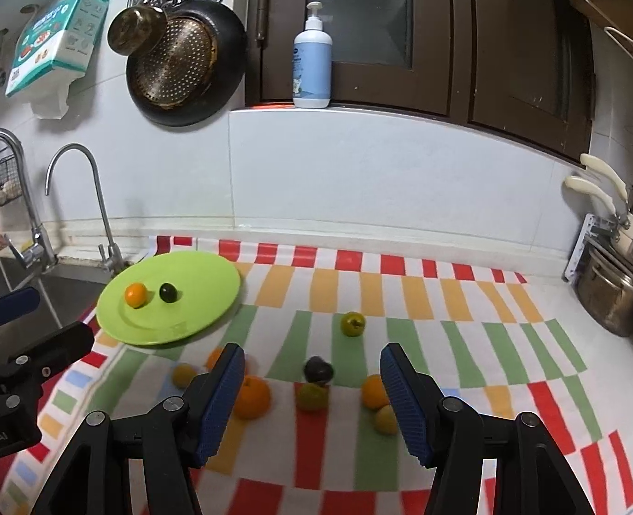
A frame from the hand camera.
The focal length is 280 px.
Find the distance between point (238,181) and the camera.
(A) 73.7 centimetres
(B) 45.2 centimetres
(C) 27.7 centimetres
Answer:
(B)
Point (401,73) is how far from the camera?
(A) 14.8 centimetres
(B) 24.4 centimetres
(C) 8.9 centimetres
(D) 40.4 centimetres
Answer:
(D)
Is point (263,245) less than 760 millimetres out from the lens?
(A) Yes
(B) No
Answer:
(A)
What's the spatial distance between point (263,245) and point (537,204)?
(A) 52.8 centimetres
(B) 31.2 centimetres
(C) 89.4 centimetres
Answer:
(A)
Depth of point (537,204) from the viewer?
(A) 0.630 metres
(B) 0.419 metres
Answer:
(B)
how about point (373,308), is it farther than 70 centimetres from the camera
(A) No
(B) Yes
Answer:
(A)
